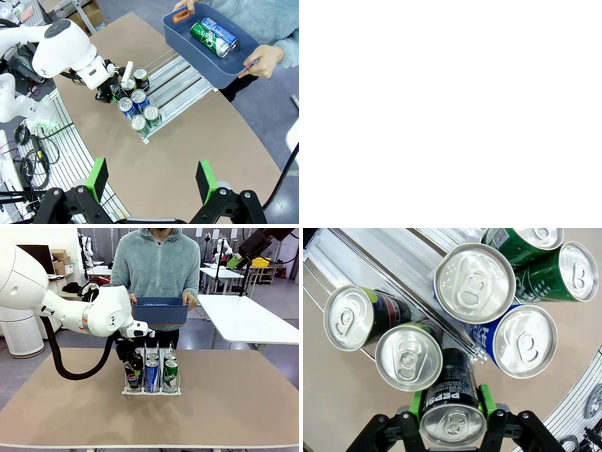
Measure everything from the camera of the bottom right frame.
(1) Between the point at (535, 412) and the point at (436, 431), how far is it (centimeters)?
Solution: Estimated: 26.7 centimetres.
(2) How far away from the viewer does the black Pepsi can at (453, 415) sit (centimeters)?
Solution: 10.3 centimetres from the camera.
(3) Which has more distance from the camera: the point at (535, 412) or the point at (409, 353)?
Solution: I'd go with the point at (535, 412).
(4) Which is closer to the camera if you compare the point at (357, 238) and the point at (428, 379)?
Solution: The point at (428, 379) is the nearer one.
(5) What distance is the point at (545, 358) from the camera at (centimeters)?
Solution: Roughly 11.3 centimetres from the viewpoint.
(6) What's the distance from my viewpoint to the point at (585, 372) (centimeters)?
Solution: It's roughly 44.3 centimetres from the lens.
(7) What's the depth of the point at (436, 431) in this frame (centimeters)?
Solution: Approximately 10.8 centimetres.
